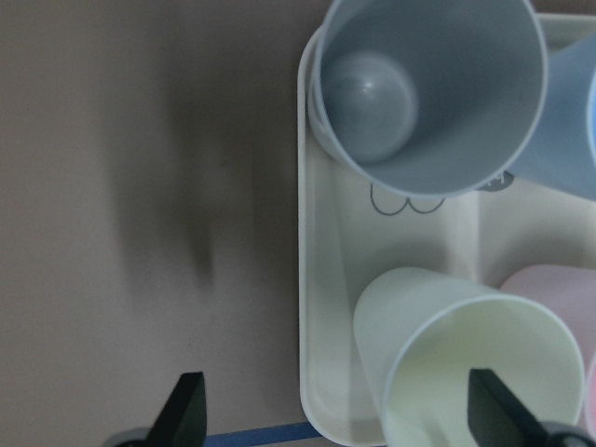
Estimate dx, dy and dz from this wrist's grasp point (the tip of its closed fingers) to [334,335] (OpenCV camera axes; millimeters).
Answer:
(6, 1, 68)

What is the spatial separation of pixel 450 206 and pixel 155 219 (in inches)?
5.92

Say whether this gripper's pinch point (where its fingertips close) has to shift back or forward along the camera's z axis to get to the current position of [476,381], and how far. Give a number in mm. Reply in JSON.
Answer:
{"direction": "back", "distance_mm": 22}

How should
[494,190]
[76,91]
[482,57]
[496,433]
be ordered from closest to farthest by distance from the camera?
[496,433], [482,57], [76,91], [494,190]

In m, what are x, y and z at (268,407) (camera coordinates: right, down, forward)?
(-0.017, 0.098, 0.232)

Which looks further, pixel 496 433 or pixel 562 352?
pixel 562 352

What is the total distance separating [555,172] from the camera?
6.64 inches

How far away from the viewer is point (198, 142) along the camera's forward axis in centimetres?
20.8

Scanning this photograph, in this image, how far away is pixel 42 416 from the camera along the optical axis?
0.22 metres

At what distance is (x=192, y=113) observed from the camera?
0.676 ft

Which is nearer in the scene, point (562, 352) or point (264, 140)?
point (562, 352)

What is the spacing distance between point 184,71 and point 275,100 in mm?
44

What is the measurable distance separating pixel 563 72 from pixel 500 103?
29 millimetres

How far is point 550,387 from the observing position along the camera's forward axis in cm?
16.3

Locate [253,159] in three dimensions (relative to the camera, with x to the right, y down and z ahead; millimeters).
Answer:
(-23, -32, 213)

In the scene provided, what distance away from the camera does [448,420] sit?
0.623 ft

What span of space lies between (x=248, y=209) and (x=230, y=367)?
84mm

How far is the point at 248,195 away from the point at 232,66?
0.06m

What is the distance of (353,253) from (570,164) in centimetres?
10.5

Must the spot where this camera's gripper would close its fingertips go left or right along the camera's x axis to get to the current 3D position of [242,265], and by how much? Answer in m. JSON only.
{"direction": "left", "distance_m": 0.042}

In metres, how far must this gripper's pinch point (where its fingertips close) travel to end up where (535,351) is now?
0.08

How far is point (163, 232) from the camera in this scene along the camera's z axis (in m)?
0.21

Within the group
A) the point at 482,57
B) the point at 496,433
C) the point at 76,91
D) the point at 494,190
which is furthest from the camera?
the point at 494,190

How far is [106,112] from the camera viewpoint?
20.1 centimetres

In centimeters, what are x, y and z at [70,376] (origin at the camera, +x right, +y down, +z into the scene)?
(-11.6, 7.6, 21.6)

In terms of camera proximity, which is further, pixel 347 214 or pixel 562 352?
pixel 347 214

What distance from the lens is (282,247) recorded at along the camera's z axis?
221 millimetres
